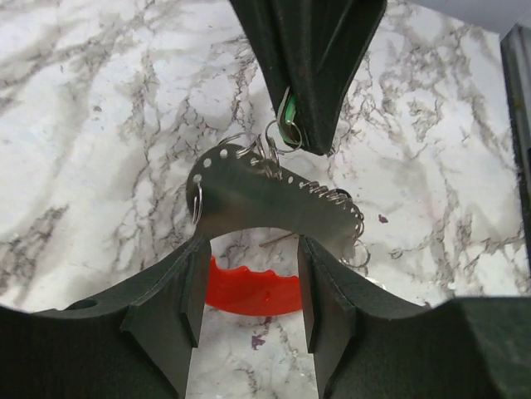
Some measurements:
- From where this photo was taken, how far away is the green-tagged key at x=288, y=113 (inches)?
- Approximately 5.9 inches.
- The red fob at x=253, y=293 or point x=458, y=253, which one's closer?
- The red fob at x=253, y=293.
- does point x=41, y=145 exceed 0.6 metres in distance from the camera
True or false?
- False.
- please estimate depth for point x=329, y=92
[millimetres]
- Approximately 153 millimetres.
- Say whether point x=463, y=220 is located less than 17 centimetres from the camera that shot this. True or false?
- False.
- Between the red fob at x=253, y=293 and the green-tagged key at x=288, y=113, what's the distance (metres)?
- Approximately 0.105 metres.
